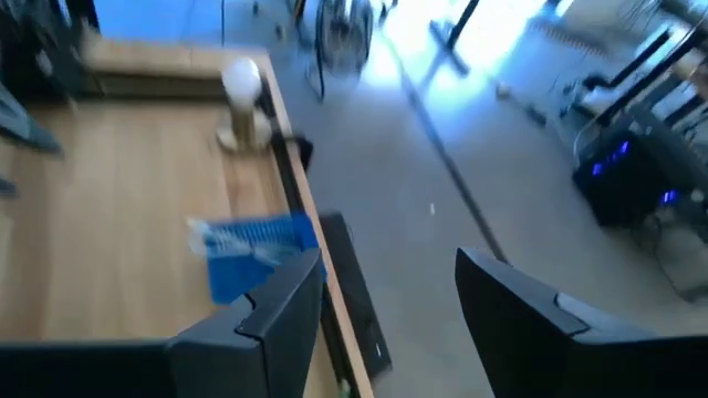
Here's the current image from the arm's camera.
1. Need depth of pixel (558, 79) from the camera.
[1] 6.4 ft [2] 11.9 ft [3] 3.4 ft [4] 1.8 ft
2
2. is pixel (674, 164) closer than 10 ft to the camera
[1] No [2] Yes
2
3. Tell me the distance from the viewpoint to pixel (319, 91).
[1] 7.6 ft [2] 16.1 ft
1
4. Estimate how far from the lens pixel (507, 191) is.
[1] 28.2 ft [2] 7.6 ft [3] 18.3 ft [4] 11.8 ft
2
